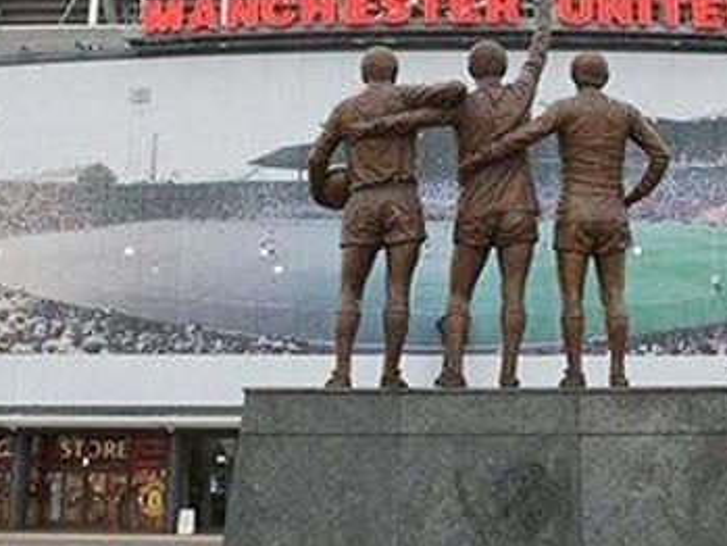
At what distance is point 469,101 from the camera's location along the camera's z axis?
10.1 m

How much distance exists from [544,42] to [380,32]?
1213 inches

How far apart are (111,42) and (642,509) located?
39.5 m

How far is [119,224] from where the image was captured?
1586 inches

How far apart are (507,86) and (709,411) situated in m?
3.26

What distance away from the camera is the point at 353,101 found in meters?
10.1

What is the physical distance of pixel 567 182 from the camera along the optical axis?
10.2 m

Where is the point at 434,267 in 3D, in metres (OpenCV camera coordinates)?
(2.31, -0.18, 38.84)

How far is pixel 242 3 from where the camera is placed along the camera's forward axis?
40715 millimetres

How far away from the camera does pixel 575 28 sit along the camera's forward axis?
3928 centimetres

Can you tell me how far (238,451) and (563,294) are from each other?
306 centimetres

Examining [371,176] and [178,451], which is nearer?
[371,176]

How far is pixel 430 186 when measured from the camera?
1532 inches

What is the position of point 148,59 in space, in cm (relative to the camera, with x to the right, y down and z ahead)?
(-737, -738, 4154)

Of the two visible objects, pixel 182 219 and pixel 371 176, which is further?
pixel 182 219

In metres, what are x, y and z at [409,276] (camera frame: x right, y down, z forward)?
(0.39, 0.02, 10.16)

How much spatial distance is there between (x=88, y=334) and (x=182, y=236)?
4368mm

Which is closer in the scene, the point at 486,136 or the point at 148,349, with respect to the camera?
the point at 486,136

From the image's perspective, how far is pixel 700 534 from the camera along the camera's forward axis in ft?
28.2

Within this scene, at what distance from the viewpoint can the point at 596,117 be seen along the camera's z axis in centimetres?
1000

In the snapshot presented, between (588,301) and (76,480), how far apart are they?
61.9ft
